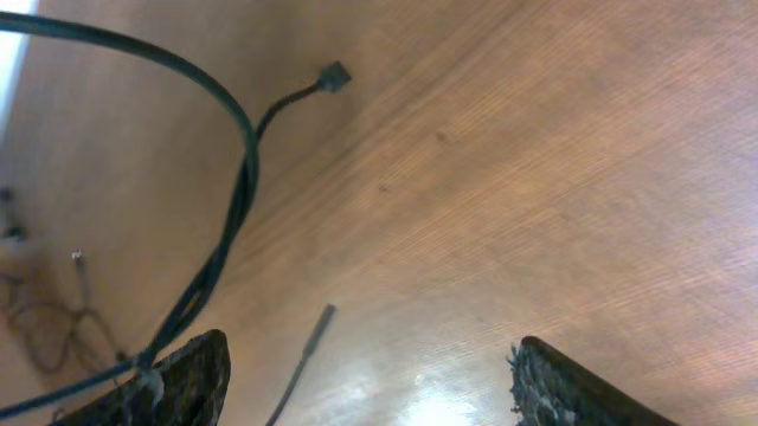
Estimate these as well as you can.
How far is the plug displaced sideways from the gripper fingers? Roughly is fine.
My estimate is 3 cm to the left.
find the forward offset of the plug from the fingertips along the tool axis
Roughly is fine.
About 24 cm.
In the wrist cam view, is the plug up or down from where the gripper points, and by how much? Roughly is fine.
Moving 4 cm up aligns it.
